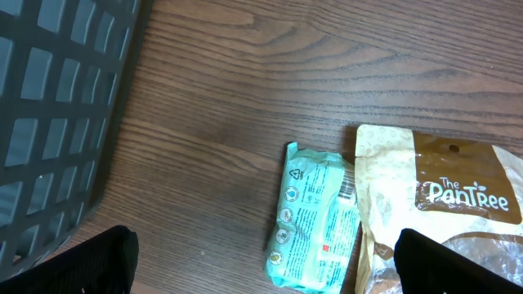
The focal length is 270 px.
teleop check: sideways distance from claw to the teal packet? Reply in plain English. Measured left/right from the fingertips, the teal packet sits 4.4 cm to the right.
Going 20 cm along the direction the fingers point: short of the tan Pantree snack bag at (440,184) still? No.
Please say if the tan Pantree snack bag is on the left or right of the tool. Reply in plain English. The tan Pantree snack bag is positioned to the gripper's right.
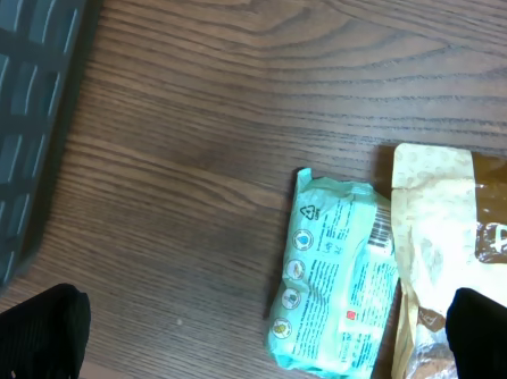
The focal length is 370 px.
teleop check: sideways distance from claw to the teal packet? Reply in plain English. Measured left/right from the fingertips, the teal packet sits 4.4 cm to the right.
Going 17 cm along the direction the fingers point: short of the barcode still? No.
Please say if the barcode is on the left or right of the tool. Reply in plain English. The barcode is positioned to the gripper's right.
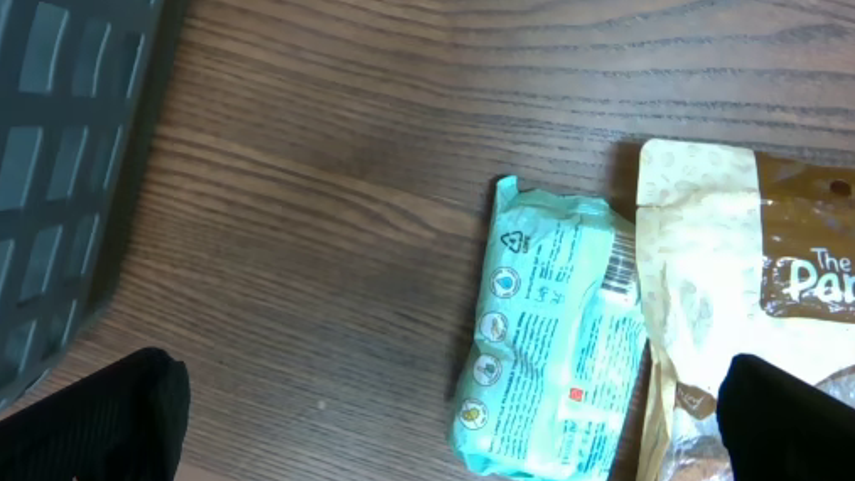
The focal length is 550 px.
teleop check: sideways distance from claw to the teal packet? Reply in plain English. Measured left/right from the fingertips, the teal packet sits 4.4 cm to the right.
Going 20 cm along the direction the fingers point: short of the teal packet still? No.
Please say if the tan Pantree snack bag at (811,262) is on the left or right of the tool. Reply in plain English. The tan Pantree snack bag is positioned to the gripper's right.
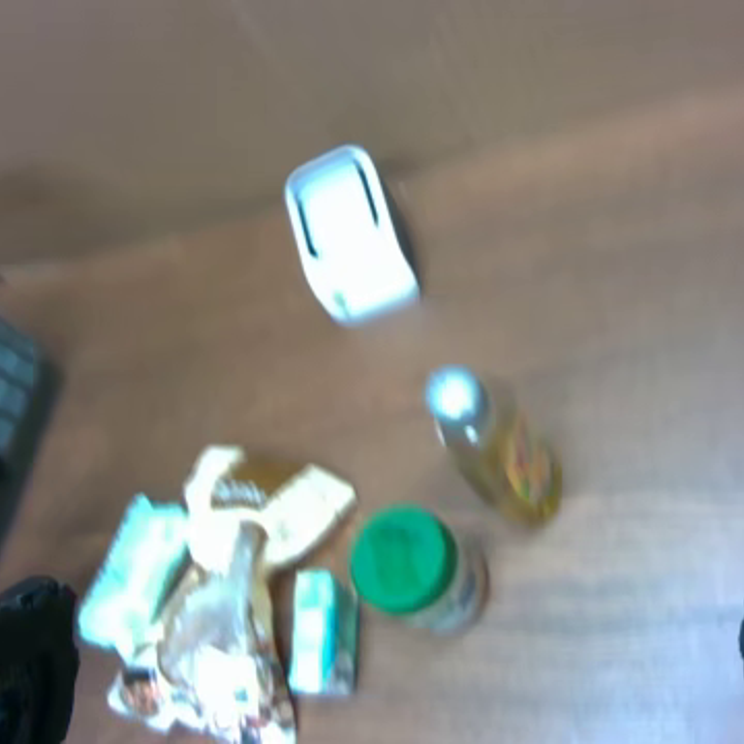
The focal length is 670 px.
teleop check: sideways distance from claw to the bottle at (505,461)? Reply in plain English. Measured left/right from the fingertips, the bottle at (505,461) sits 4.5 cm to the right.
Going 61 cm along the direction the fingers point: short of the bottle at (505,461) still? No.
